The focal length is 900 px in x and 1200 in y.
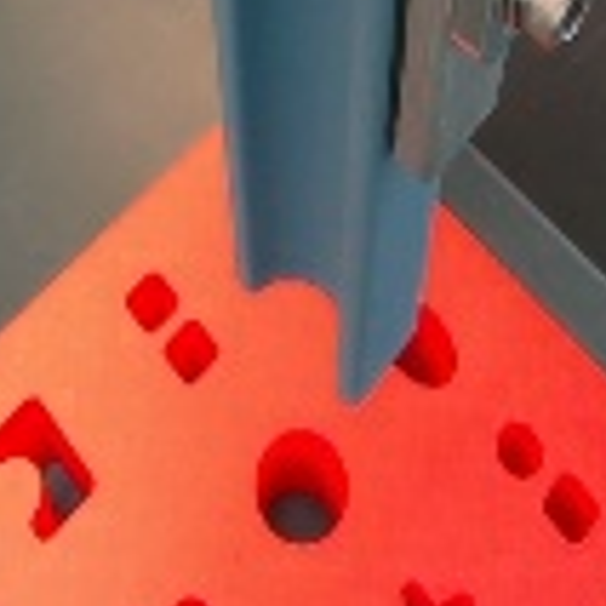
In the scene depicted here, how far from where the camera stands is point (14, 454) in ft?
1.188

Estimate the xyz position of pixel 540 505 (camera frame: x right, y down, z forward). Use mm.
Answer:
(91, 58, 348)

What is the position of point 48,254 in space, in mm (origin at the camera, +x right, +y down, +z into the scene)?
(-125, -18, 436)

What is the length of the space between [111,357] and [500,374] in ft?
0.518

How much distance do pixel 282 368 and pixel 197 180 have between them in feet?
0.264

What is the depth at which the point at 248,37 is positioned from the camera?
15.6 cm

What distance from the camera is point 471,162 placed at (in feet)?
1.541

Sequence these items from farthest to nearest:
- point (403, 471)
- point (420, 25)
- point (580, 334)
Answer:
point (580, 334) > point (403, 471) > point (420, 25)

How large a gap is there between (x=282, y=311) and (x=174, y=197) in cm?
6.5

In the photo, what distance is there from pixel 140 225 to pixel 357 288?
24.0 centimetres

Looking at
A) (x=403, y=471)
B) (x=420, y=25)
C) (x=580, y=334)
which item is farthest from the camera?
(x=580, y=334)

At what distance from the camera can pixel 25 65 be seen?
48.1cm

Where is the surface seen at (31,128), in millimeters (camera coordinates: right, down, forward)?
(-144, -70, 465)

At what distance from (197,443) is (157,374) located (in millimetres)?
28

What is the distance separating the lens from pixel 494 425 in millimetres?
360

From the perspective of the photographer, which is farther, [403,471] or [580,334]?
[580,334]

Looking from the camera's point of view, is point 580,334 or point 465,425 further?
point 580,334

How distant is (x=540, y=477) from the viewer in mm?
352

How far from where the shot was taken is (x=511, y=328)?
37.7 cm

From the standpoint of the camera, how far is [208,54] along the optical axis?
0.492 m

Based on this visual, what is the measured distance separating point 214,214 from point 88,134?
0.363ft

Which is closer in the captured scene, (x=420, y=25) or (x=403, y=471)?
(x=420, y=25)

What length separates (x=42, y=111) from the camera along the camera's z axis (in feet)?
1.541
